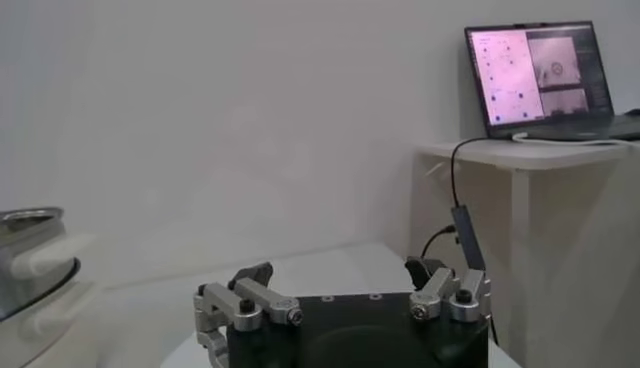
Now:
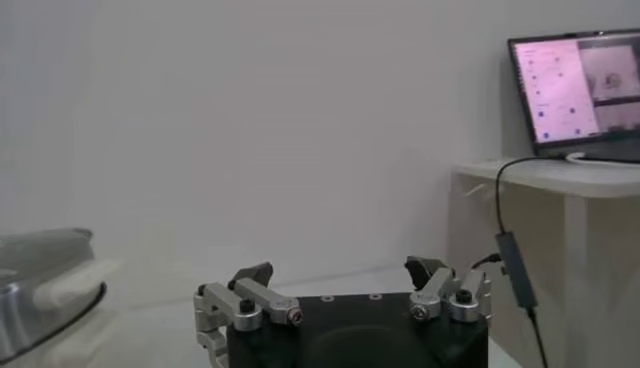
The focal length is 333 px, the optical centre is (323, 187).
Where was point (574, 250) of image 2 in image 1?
[519, 221]
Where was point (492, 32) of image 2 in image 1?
[451, 20]
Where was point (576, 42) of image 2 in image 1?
[525, 32]
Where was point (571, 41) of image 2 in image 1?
[520, 31]
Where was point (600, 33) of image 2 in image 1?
[545, 25]
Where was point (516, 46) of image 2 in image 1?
[472, 34]
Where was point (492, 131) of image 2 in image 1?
[450, 114]
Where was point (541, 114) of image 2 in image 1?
[493, 98]
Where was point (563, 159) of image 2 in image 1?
[510, 139]
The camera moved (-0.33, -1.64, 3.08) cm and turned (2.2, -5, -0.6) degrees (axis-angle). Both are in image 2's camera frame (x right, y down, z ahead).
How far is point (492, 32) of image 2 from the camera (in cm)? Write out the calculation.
In image 1: (451, 20)
Lens distortion: small
Corrected for the turn = (451, 20) rotated by (-2.2, 5, 0.6) degrees = (485, 31)
Shift in x = 485 − 492 = -7 px, too small to triangulate
Depth ≈ 72.1 cm
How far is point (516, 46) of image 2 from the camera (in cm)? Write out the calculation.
In image 1: (472, 34)
Lens distortion: small
Corrected for the turn = (472, 34) rotated by (-2.2, 5, 0.6) degrees = (507, 45)
Shift in x = 507 − 516 = -9 px, too small to triangulate
Depth ≈ 70.3 cm
